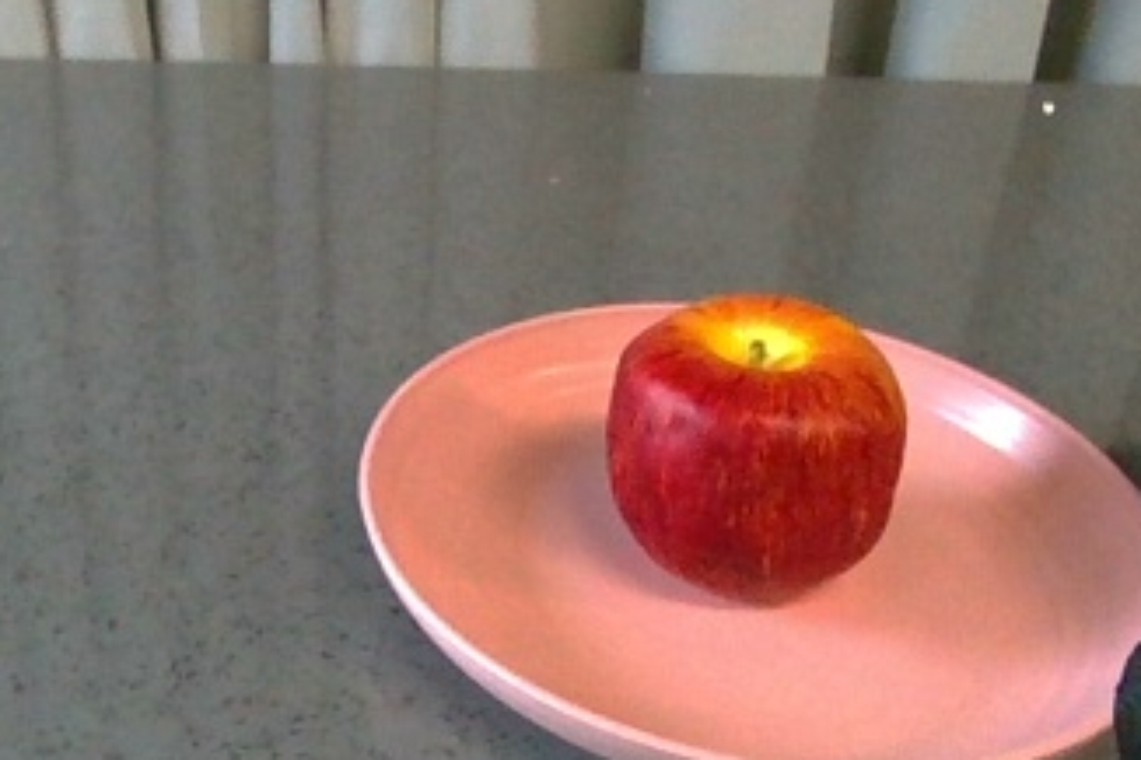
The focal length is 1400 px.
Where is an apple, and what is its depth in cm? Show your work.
Location: (757, 422)
Endpoints: (756, 295), (756, 600)
Span in the image = 600 - 295 = 305 px
Actual span ~ 7.3 cm
Depth = focal length * actual span / span in the image = 1400 * 7.3 / 305 = 33.5 cm
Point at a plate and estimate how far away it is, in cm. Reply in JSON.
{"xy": [960, 656], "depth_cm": 33.1}
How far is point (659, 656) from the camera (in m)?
0.329
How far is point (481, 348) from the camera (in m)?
0.411
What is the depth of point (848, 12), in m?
0.743
